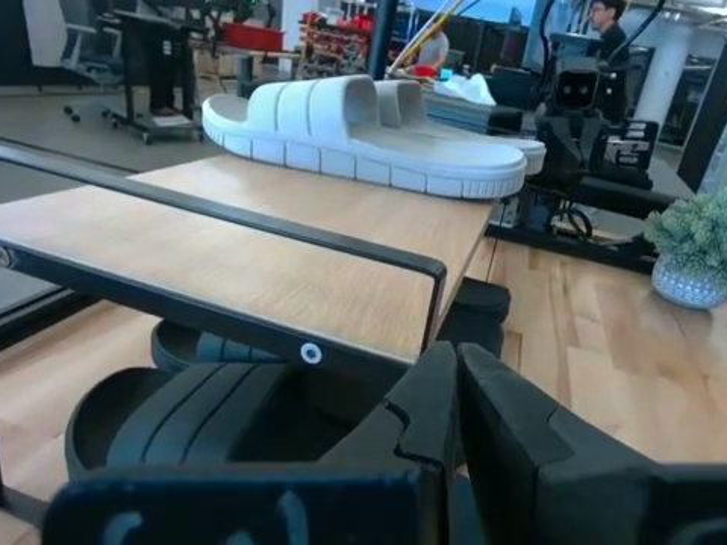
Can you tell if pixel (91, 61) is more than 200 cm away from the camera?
yep
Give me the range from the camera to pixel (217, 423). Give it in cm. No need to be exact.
Pixel (217, 423) sits about 30 cm away.
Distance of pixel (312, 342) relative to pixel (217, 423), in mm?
That's roughly 160 mm.
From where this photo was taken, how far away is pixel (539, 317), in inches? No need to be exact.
Close to 21 in.
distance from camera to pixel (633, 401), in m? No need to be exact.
About 0.41 m from the camera.
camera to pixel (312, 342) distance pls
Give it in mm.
It's about 170 mm away.
